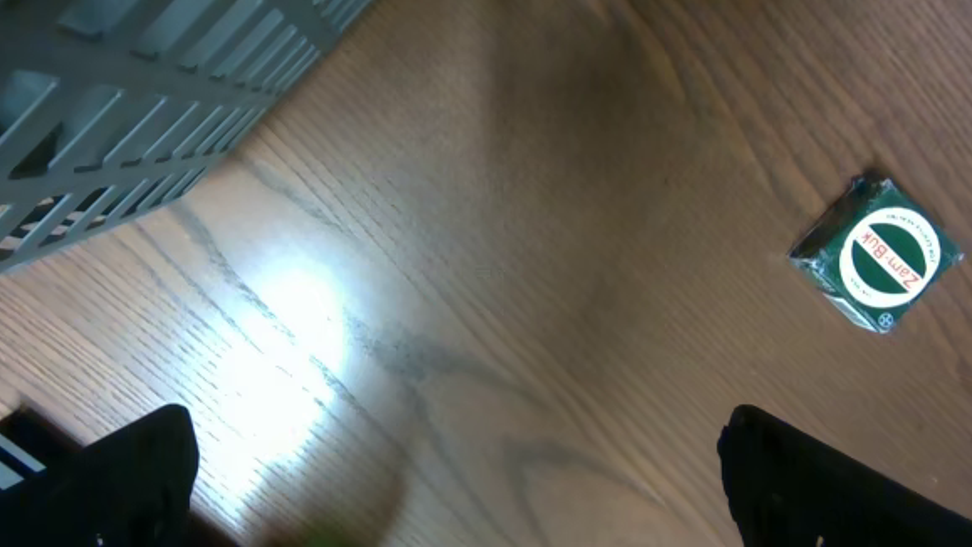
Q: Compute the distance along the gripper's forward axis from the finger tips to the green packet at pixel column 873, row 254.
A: The green packet at pixel column 873, row 254 is 0.20 metres ahead.
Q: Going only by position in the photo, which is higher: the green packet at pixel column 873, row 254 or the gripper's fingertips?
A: In the photo, the green packet at pixel column 873, row 254 appears higher than the gripper's fingertips.
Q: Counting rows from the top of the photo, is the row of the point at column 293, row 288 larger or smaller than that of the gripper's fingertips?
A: The row number is smaller for the point at column 293, row 288.
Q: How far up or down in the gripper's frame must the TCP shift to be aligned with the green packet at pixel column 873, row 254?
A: You'd move 0.06 metres down.
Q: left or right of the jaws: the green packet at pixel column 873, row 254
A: For the green packet at pixel column 873, row 254, it's right.
